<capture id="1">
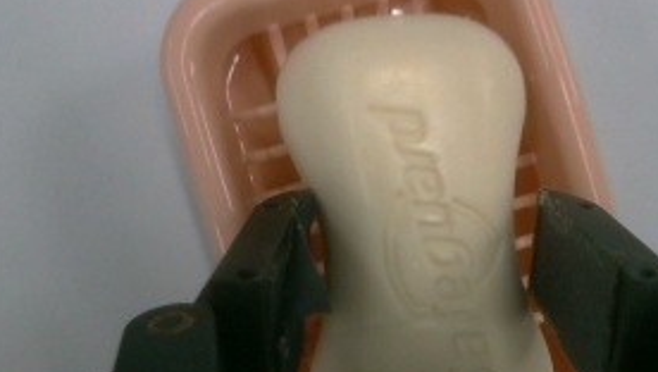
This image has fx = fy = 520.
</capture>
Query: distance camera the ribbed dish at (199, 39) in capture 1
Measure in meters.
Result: 0.109
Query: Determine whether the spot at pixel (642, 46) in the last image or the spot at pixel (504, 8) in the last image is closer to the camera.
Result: spot at pixel (504, 8) in the last image
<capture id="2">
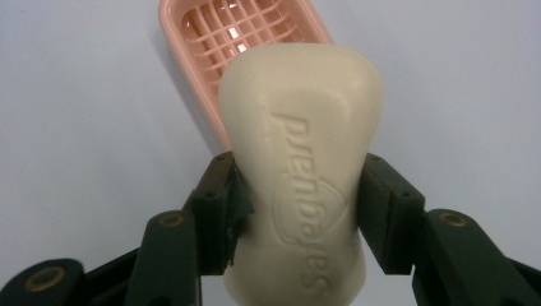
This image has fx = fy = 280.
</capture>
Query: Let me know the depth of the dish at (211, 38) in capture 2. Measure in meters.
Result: 0.173
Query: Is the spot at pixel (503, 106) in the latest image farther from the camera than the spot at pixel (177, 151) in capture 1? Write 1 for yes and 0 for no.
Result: 1
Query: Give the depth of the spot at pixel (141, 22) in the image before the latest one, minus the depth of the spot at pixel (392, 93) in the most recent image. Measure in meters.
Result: -0.070
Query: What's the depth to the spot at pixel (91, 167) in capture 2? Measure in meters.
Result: 0.172
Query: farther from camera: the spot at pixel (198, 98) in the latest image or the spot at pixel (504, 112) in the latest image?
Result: spot at pixel (504, 112) in the latest image
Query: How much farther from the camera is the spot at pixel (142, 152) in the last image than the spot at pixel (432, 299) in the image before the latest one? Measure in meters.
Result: 0.096
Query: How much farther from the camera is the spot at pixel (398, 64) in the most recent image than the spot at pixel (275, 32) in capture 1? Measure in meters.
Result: 0.091
